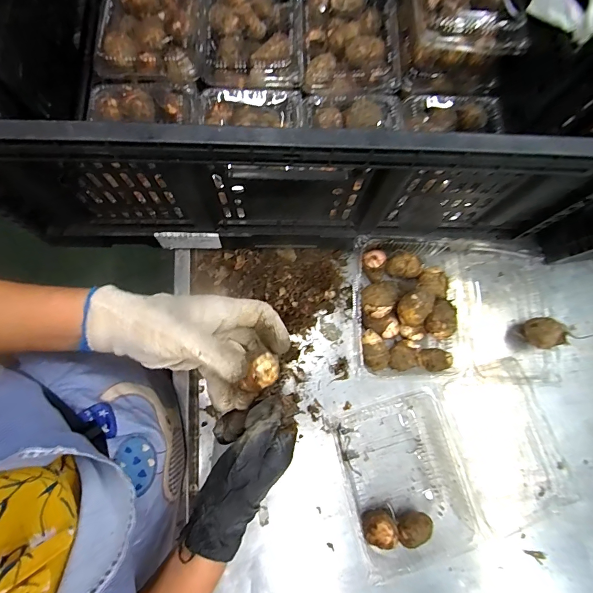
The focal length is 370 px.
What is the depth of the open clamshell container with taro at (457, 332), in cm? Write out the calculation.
Edges: (352, 311), (546, 311)
Actual size ≈ 23.9 cm
Apparent size = 546 − 352 = 194 px
Distance = focal length × actual size / apparent size = 370 × 23.9 / 194 = 45.6 cm
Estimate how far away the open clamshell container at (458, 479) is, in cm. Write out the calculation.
Edges: (350, 500), (549, 425)
Actual size ≈ 24.4 cm
Apparent size = √((549 − 350)² + (500 − 425)²) = 213 px
Distance = focal length × actual size / apparent size = 370 × 24.4 / 213 = 42.4 cm
